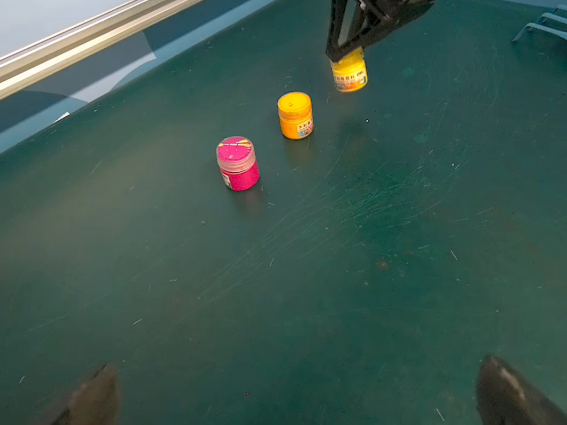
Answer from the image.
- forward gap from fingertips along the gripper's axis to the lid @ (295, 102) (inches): 10.6
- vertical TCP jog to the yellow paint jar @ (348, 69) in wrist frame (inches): 0.2 up
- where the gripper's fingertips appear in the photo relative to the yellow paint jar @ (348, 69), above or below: below
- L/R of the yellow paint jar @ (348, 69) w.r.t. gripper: right
